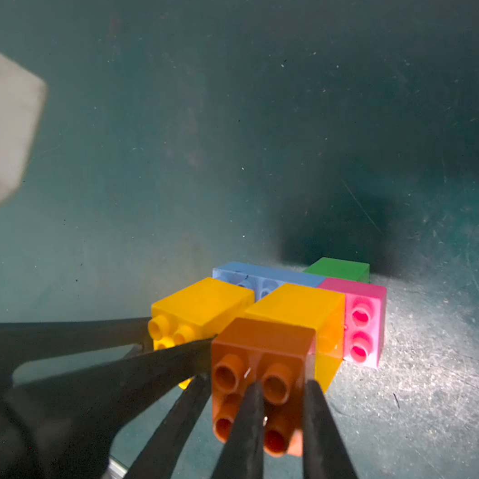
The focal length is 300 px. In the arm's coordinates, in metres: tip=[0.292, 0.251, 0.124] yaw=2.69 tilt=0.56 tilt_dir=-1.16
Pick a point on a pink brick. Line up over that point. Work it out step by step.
Pink brick: at (364, 296)
Spot straight below the gripper: (275, 402)
Error right in the image ≈ 0.018 m
Error up in the image ≈ 0.021 m
Image right, in the arm's axes = (cos(yaw), sin(yaw)) = (cos(2.69), sin(2.69)) = (-0.900, 0.436)
Image up, in the arm's axes = (-sin(yaw), cos(yaw)) = (-0.436, -0.900)
Move = error right × image right + error up × image up = 0.018 × (-0.900, 0.436) + 0.021 × (-0.436, -0.900) = (-0.025, -0.011) m
New position = tip + move = (0.292, 0.251) + (-0.025, -0.011) = (0.267, 0.240) m
Distance to move = √((-0.025)² + (-0.011)²) = 0.027 m
Lined up before the move (within 0.02 m)? 0.027 ≥ 0.02, so no
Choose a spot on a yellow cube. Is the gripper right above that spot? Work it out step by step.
Yellow cube: at (294, 305)
Spot straight below the gripper: (275, 402)
Error right in the image ≈ -0.005 m (measured in the arm's xy plane; from this camera angle, the point appears right of the landing spot)
Error up in the image ≈ 0.020 m
Image right, in the arm's axes = (cos(yaw), sin(yaw)) = (cos(2.69), sin(2.69)) = (-0.900, 0.436)
Image up, in the arm's axes = (-sin(yaw), cos(yaw)) = (-0.436, -0.900)
Move = error right × image right + error up × image up = -0.005 × (-0.900, 0.436) + 0.020 × (-0.436, -0.900) = (-0.004, -0.020) m
New position = tip + move = (0.292, 0.251) + (-0.004, -0.020) = (0.288, 0.231) m
Distance to move = √((-0.004)² + (-0.020)²) = 0.02040 m
Lined up (within 0.02 m)? 0.02040 ≥ 0.02, so no
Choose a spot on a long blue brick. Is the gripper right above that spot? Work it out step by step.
Long blue brick: at (261, 279)
Spot straight below the gripper: (275, 402)
Error right in the image ≈ -0.035 m
Error up in the image ≈ 0.020 m
Image right, in the arm's axes = (cos(yaw), sin(yaw)) = (cos(2.69), sin(2.69)) = (-0.900, 0.436)
Image up, in the arm's axes = (-sin(yaw), cos(yaw)) = (-0.436, -0.900)
Move = error right × image right + error up × image up = -0.035 × (-0.900, 0.436) + 0.020 × (-0.436, -0.900) = (0.023, -0.033) m
New position = tip + move = (0.292, 0.251) + (0.023, -0.033) = (0.315, 0.218) m
Distance to move = √(0.023² + (-0.033)²) = 0.040 m
Lined up (within 0.02 m)? 0.040 ≥ 0.02, so no
